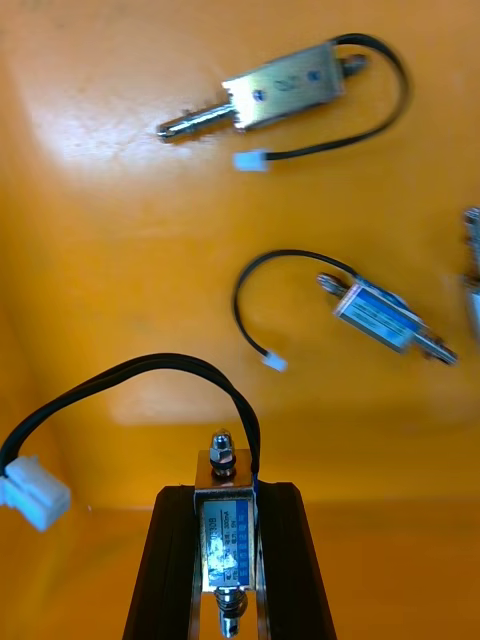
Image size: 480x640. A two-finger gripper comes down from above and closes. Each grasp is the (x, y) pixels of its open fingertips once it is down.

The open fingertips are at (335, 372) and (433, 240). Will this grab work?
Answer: Yes

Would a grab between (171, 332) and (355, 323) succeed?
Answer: No

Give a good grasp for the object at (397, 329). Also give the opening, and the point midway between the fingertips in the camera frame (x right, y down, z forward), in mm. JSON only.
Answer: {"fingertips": [[348, 350], [418, 268]], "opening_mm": 38, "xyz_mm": [54, 0, 141]}

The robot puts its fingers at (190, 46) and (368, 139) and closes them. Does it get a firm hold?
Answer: Yes

